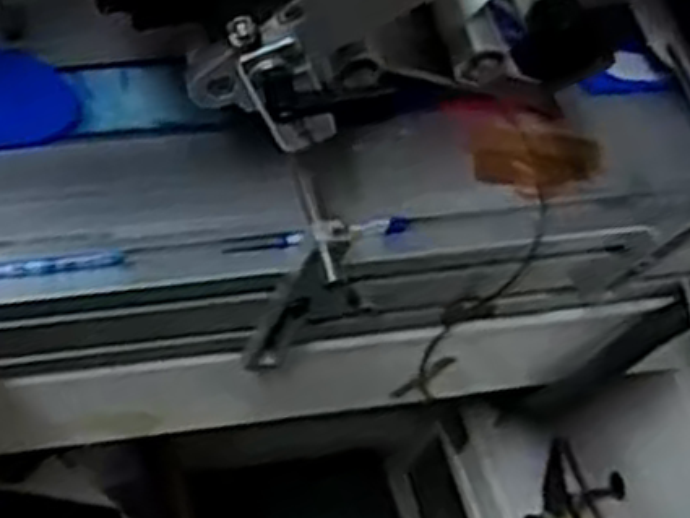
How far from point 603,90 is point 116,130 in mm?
290

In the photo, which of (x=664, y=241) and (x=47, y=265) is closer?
(x=47, y=265)

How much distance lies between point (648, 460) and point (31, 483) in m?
0.549

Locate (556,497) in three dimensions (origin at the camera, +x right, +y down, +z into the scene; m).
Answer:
(0.166, 0.193, 0.982)

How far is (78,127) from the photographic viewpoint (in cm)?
64.3

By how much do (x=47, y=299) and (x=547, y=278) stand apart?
0.297m

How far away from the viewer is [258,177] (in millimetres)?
653

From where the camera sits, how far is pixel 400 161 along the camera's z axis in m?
0.660

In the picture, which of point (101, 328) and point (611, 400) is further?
point (611, 400)

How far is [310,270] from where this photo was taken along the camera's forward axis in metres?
0.590

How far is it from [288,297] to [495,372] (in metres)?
0.423

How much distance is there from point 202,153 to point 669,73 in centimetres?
26.5

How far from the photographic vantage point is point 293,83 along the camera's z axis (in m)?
0.542

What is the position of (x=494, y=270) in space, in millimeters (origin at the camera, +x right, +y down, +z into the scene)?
(82, 7, 680)

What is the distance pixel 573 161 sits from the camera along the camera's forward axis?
695 millimetres

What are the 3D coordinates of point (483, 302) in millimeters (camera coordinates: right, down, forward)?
(78, 26, 703)

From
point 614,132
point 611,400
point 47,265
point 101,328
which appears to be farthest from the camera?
point 611,400

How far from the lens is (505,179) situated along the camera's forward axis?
0.681 metres

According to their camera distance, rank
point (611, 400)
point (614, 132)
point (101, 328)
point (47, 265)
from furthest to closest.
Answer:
1. point (611, 400)
2. point (614, 132)
3. point (101, 328)
4. point (47, 265)

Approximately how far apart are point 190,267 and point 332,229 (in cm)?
7.9

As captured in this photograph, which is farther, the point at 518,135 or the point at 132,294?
the point at 518,135

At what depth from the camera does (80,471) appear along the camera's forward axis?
43.56 inches

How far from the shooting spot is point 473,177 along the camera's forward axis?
2.194 feet
